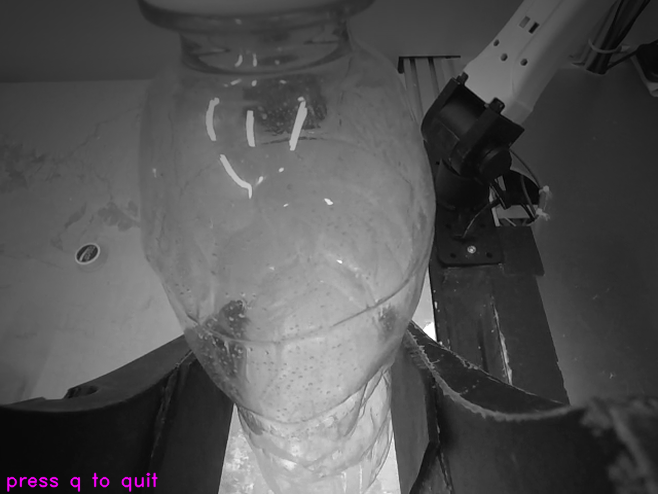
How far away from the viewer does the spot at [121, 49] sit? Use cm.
64.1
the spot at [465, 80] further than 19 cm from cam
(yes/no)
yes
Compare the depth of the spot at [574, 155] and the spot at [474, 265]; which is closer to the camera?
spot at [474, 265]
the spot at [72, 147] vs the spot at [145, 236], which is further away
spot at [72, 147]
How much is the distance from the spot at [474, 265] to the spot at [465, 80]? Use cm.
19.1
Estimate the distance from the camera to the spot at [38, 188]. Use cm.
53.8
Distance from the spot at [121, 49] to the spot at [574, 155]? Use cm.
69.9
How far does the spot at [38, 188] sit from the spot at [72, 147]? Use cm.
8.0
